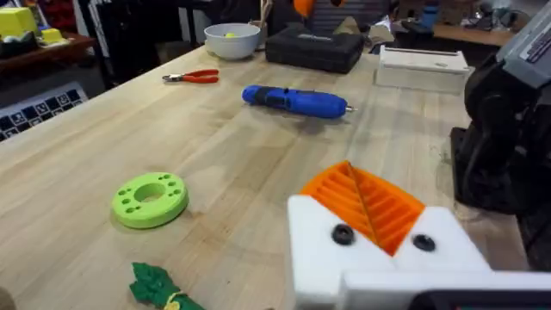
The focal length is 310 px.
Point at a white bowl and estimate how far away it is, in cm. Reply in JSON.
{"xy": [234, 47], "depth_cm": 82.1}
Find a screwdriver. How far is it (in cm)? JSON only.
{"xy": [306, 102], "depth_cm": 58.0}
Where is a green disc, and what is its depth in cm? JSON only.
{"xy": [151, 198], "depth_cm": 41.1}
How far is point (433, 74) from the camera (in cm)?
68.4
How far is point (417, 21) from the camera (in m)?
1.561
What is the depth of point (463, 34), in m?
1.633
